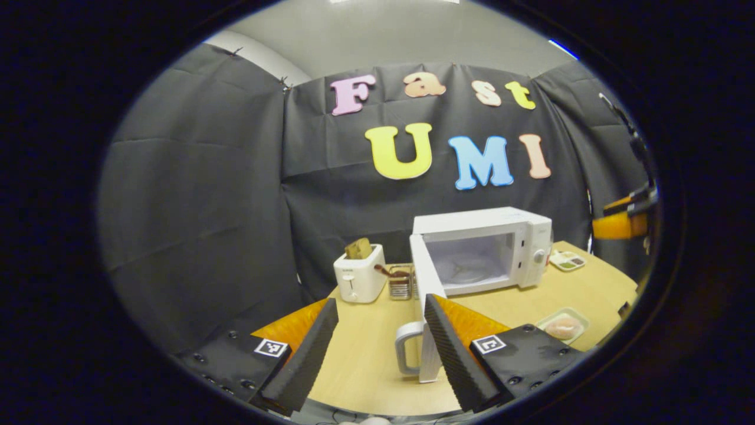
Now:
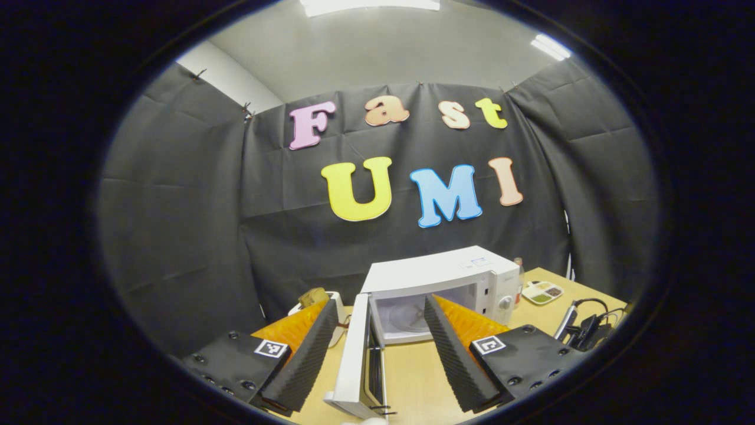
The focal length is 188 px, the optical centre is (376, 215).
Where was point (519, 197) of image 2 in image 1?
[547, 171]
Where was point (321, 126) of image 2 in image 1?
[362, 95]
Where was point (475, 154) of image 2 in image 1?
[507, 129]
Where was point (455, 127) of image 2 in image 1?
[488, 104]
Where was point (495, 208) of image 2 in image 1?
[525, 179]
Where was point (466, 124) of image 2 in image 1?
[497, 102]
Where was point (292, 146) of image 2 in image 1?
[335, 112]
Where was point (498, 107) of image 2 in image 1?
[526, 91]
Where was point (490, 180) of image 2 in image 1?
[520, 153]
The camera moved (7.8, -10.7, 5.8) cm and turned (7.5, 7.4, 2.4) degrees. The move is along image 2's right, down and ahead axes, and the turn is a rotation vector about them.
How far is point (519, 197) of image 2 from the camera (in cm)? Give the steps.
In image 1: (547, 171)
Lens distortion: too large to triangulate
Estimated depth ~ 86.2 cm
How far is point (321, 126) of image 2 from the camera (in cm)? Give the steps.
In image 1: (362, 95)
Lens distortion: too large to triangulate
Estimated depth ~ 95.1 cm
